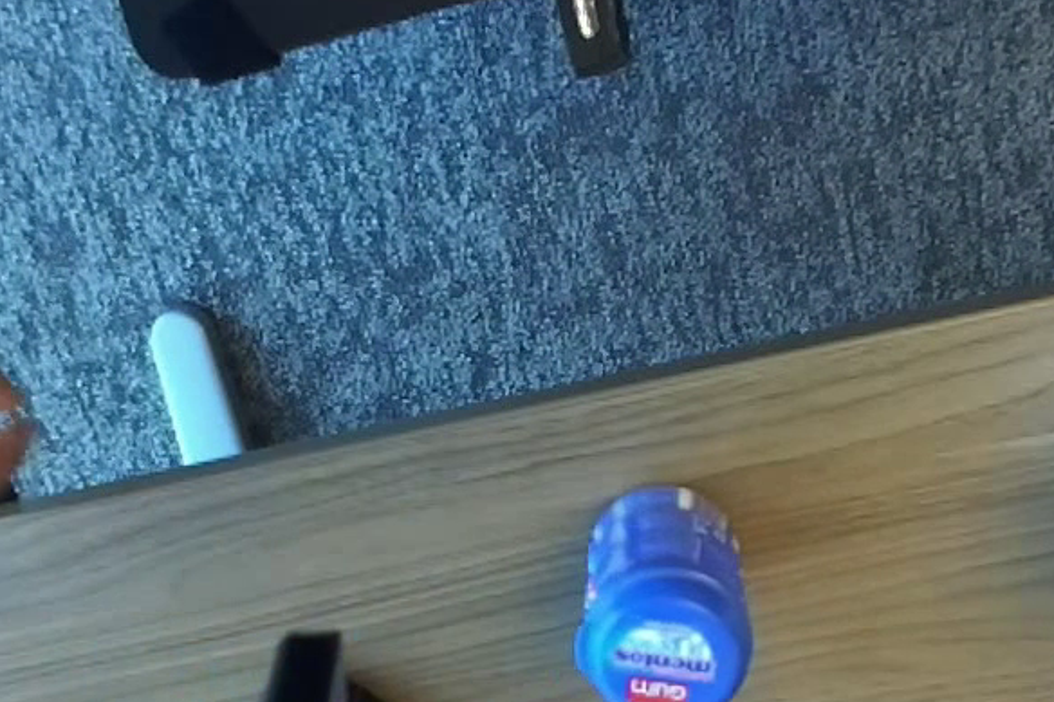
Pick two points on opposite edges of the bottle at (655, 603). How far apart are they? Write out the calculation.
True size ≈ 5.6 cm
Endpoints: (585, 594), (746, 616)
Apparent size = √((746 − 585)² + (616 − 594)²) = 162 px
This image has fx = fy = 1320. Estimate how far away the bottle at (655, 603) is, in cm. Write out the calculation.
Distance = focal length × true size ÷ apparent size = 1320 × 5.6 ÷ 162 = 45.6 cm
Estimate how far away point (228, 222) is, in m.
1.250
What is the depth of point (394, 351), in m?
1.269
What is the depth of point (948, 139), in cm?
112.5
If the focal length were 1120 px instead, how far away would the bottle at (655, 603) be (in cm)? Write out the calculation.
Distance = focal length × true size ÷ apparent size = 1120 × 5.6 ÷ 162 = 38.7 cm
